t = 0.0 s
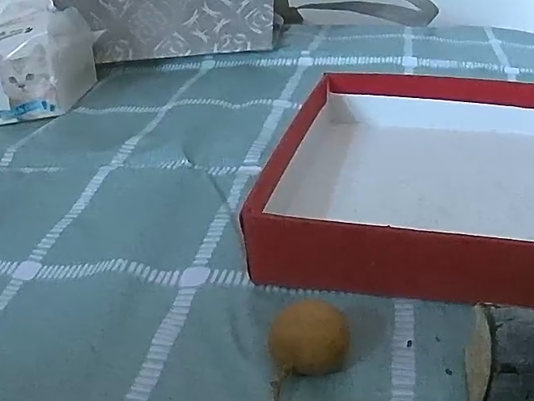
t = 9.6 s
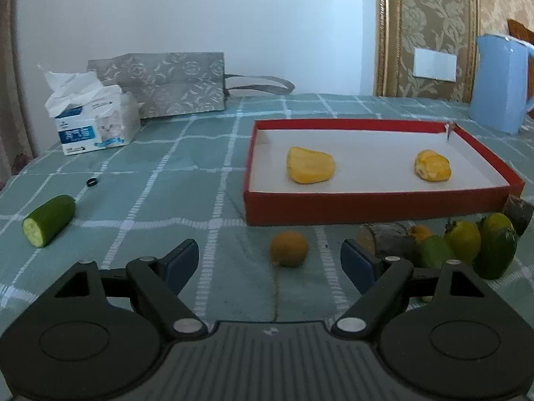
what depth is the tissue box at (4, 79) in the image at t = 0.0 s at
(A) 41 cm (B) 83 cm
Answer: (A)
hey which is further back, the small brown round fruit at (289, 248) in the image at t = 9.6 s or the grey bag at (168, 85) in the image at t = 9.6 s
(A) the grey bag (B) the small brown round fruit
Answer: (A)
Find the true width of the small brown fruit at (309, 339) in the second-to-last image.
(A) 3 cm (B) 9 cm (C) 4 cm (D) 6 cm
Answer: (A)
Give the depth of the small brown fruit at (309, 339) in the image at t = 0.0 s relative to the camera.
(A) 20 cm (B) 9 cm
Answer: (A)
